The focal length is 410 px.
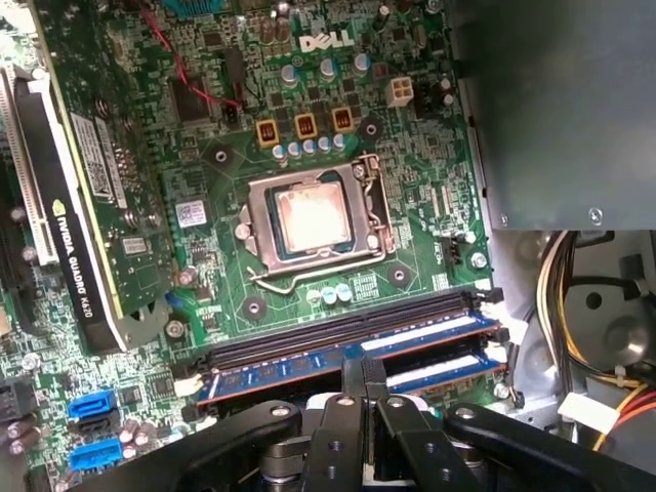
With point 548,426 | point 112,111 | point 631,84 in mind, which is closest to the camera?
point 631,84

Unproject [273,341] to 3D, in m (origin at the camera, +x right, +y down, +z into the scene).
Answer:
(-0.027, 0.044, 0.196)

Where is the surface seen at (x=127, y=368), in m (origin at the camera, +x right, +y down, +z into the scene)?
(-0.097, 0.057, 0.194)

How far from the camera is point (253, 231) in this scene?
19.5 cm

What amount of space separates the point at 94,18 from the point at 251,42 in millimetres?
66

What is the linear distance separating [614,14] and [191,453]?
170 mm

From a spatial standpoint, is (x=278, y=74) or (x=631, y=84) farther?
(x=278, y=74)

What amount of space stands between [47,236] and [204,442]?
0.444 ft

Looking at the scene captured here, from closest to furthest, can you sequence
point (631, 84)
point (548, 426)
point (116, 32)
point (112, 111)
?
point (631, 84) → point (112, 111) → point (116, 32) → point (548, 426)

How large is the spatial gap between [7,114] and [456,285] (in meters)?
0.22

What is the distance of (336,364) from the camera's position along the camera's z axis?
0.600 feet

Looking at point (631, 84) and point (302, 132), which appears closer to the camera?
point (631, 84)

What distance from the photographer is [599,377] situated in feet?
0.70

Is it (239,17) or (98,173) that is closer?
(98,173)

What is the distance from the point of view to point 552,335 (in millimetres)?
222

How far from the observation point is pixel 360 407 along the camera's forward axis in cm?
11.3

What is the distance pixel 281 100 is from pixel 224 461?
15.9 centimetres

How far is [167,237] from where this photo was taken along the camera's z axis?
0.603ft

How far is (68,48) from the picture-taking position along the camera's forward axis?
129 mm

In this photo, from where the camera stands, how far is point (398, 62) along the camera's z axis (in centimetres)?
20.2

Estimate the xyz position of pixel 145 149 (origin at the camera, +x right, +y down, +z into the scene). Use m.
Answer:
(-0.082, -0.045, 0.181)

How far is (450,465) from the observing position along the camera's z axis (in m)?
0.08

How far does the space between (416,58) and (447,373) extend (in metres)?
0.15
